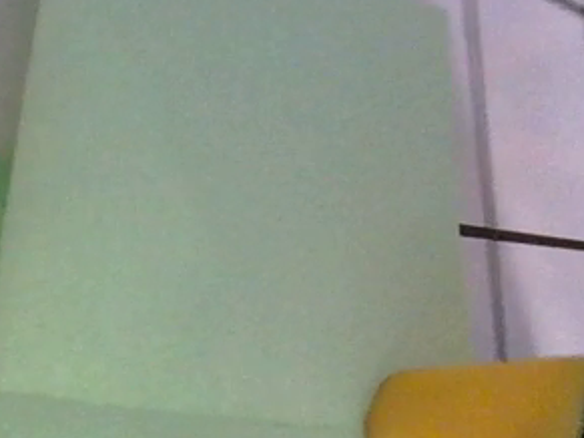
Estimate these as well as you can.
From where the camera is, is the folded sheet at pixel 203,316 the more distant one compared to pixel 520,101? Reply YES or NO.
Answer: NO
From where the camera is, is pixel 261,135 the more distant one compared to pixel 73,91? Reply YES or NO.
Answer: YES
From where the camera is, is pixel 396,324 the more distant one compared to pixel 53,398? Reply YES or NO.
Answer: YES
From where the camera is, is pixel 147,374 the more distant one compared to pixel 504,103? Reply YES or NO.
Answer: NO
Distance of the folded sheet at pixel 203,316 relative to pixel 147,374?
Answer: 1.7 centimeters
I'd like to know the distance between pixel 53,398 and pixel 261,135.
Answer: 7.3 centimeters
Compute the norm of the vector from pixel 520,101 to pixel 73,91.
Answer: 20.4 centimeters
